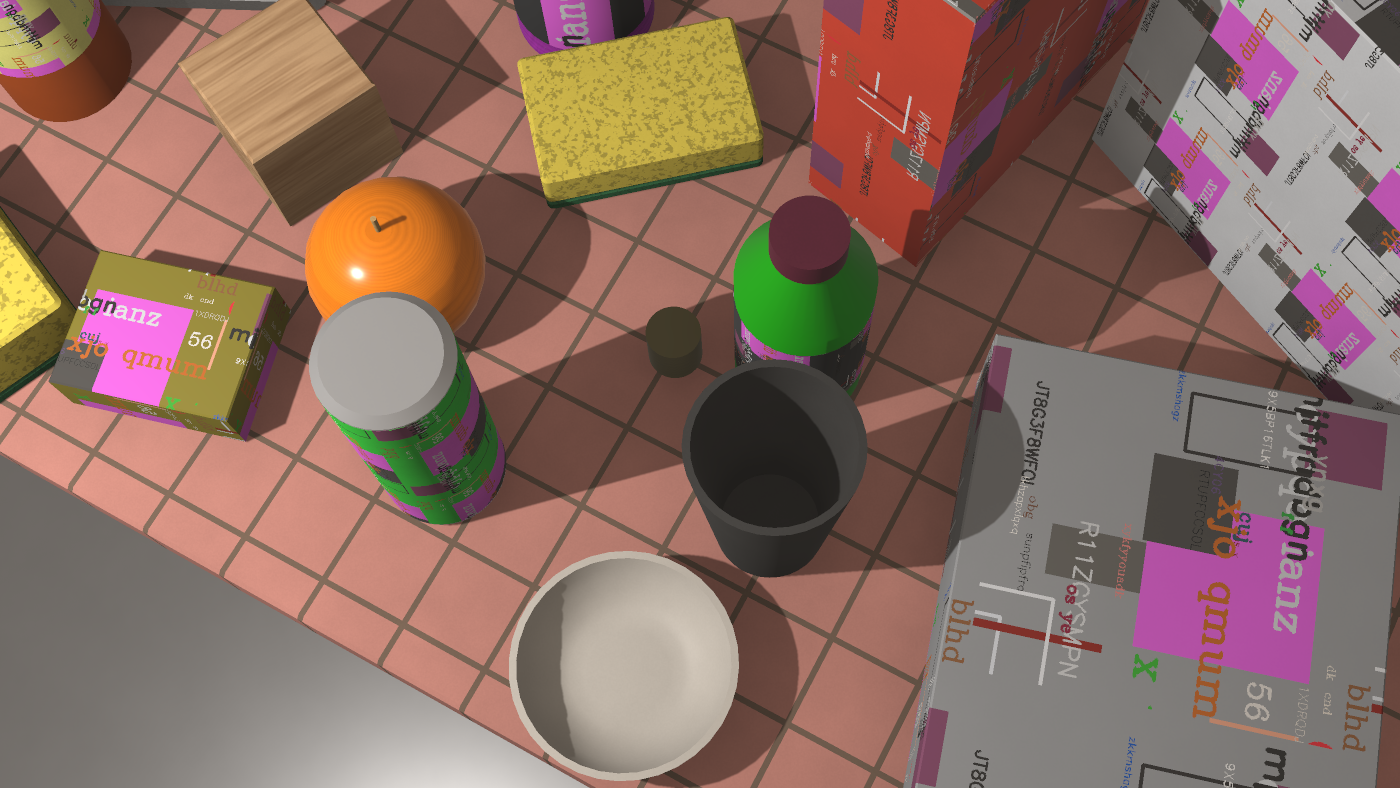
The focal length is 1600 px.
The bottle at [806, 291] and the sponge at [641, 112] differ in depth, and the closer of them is the bottle.
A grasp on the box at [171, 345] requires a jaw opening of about 8.6 cm.
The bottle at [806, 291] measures 5.5 cm across.
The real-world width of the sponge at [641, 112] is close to 7.0 cm.
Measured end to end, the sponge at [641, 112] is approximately 10.0 cm.
